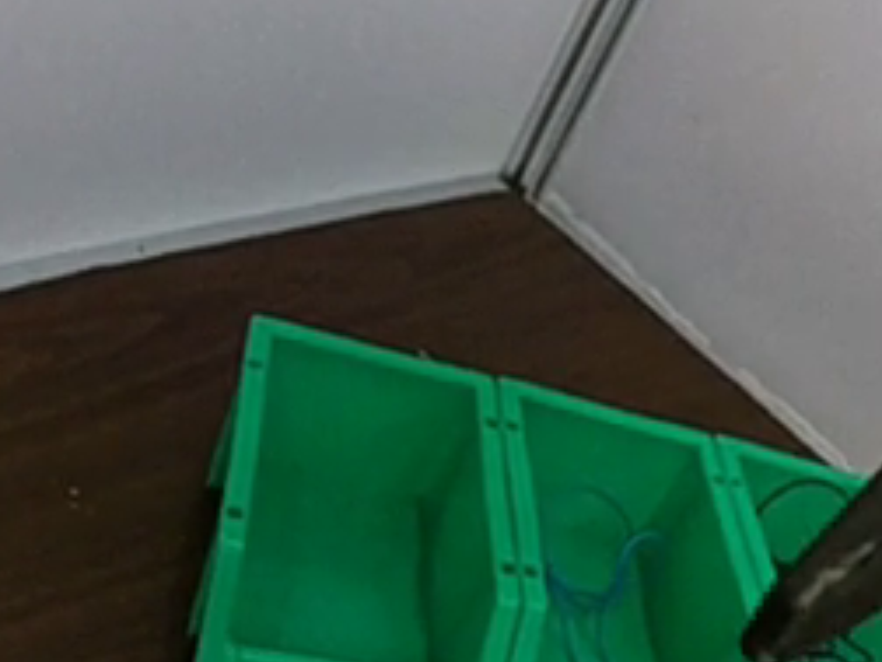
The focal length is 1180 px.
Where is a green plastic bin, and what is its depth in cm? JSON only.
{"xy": [362, 586], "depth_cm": 53.1}
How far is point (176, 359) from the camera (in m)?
0.593
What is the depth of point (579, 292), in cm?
82.3
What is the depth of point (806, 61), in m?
0.796
